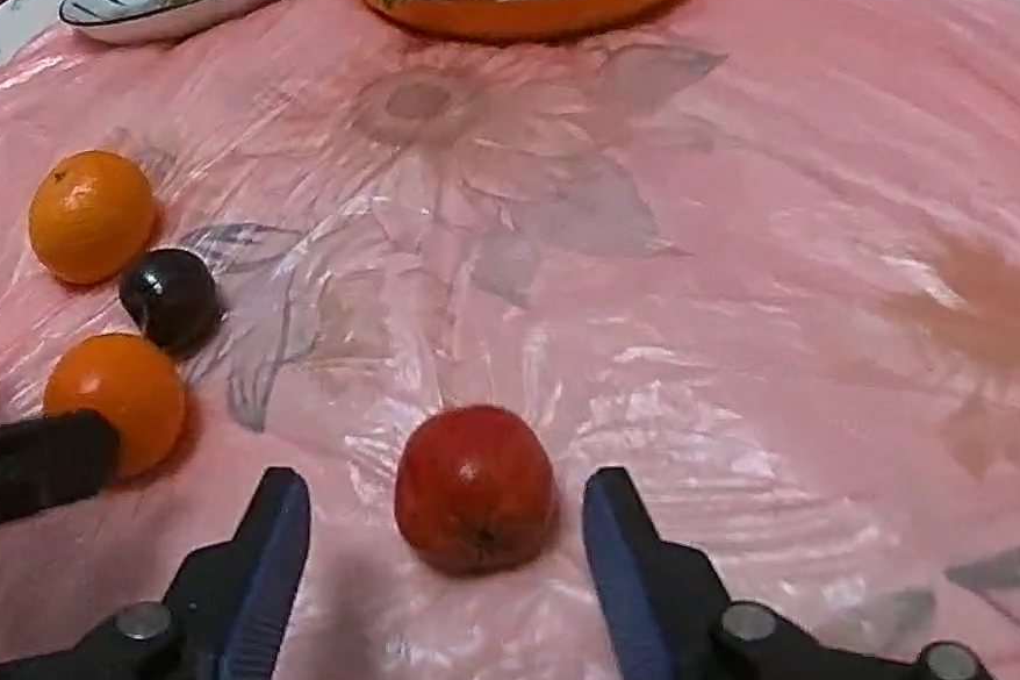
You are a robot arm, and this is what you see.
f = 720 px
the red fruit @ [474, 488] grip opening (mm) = 32
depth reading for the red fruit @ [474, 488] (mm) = 128
